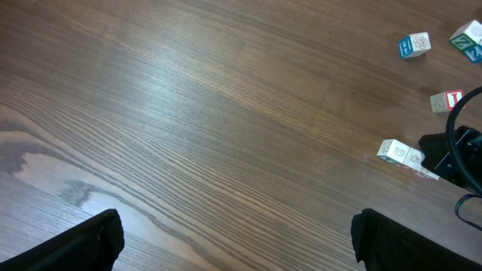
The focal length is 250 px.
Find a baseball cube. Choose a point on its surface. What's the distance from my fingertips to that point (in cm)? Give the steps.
Where the fingertips would meet: pixel (238, 222), depth ≈ 9.5 cm
Baseball cube: pixel (414, 45), depth ≈ 39.9 cm
Ahead = object depth - fingertip depth = 39.9 - 9.5 = 30.4 cm
Right of the fingertips ≈ 28.7 cm
Down from the fingertips ≈ -18.4 cm
Distance = √(ahead² + right² + down²) = √(30.4² + 28.7² + (-18.4)²) = 45.7 cm
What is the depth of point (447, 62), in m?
0.429
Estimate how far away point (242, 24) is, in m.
0.431
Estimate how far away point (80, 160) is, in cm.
40.6
